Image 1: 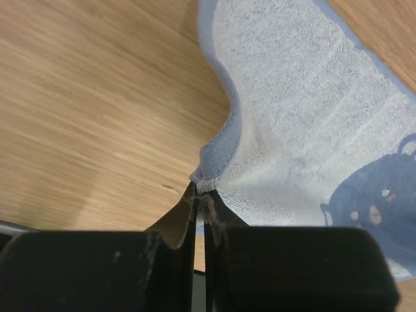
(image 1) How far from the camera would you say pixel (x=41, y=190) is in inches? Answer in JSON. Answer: {"answer_in": 9.7}
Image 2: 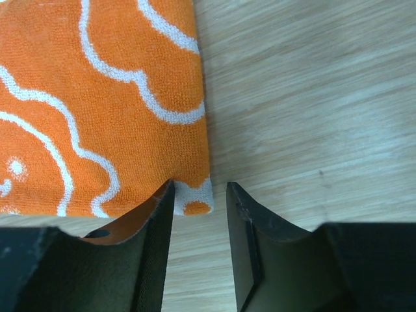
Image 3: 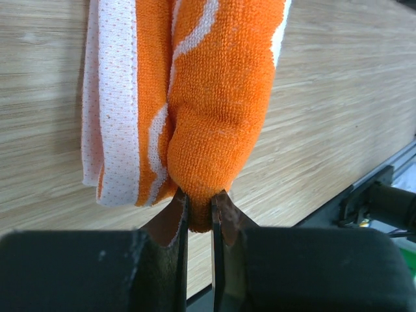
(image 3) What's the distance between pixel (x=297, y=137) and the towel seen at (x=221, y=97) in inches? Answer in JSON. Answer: {"answer_in": 7.0}
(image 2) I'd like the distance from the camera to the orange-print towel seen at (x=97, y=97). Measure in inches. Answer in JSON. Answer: {"answer_in": 5.5}
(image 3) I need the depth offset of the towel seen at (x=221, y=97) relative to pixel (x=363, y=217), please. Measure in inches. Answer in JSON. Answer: {"answer_in": -11.9}
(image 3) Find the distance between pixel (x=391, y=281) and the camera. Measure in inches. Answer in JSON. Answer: {"answer_in": 1.2}
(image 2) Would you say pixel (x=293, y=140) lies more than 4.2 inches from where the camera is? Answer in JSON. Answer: {"answer": true}
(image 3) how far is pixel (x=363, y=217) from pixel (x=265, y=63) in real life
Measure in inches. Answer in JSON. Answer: {"answer_in": 16.0}
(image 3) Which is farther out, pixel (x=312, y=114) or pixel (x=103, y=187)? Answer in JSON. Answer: {"answer": "pixel (x=312, y=114)"}
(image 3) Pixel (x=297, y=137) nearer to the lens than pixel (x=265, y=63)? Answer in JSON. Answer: {"answer": false}
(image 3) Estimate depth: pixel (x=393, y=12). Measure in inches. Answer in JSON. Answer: {"answer_in": 13.5}
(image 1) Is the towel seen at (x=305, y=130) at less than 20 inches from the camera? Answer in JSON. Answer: {"answer": true}
